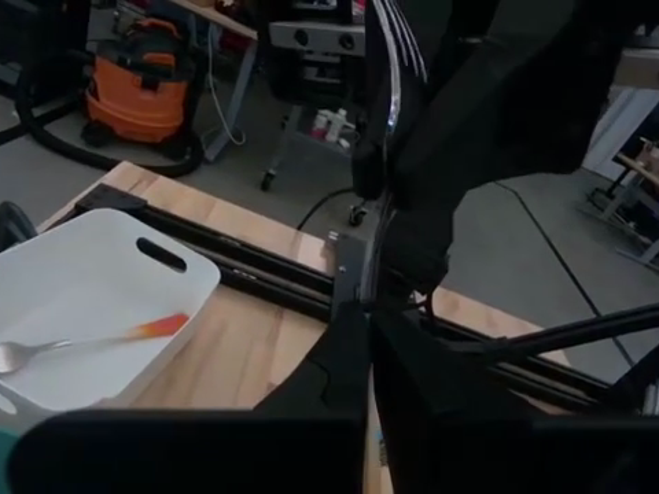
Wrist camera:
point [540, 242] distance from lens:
355 centimeters
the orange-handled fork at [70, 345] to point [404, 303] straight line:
36 centimeters
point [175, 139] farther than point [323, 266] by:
184 centimeters
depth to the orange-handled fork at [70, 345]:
38 centimeters
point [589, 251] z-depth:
387 centimeters
